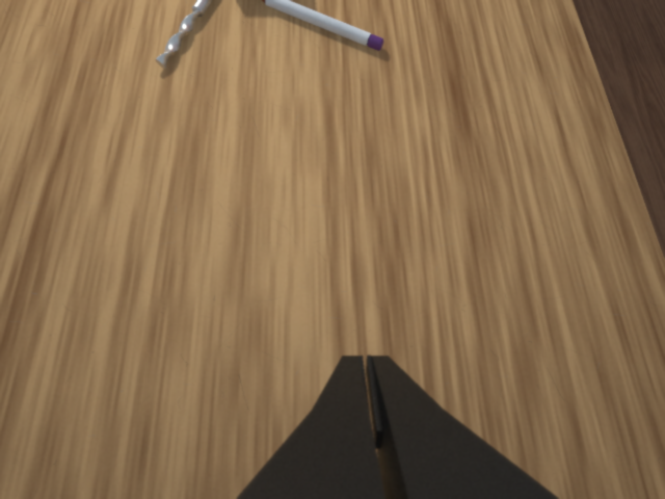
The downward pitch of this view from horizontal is 67°.
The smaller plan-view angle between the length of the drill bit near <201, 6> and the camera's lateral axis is 71°.
